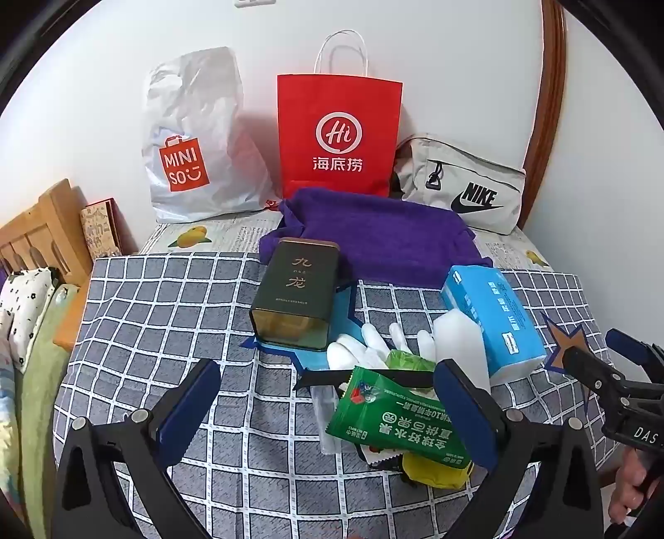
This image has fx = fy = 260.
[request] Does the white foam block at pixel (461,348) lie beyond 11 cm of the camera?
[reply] Yes
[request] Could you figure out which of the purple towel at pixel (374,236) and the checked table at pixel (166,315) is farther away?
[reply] It's the purple towel.
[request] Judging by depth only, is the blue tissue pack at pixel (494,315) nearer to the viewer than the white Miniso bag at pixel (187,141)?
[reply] Yes
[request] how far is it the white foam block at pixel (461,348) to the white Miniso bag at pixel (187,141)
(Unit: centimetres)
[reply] Close to 46.0 cm.
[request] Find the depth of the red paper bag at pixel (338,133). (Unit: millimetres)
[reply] 410 mm or so.
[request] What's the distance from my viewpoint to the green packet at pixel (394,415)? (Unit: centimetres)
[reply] I'd estimate 16.6 cm.
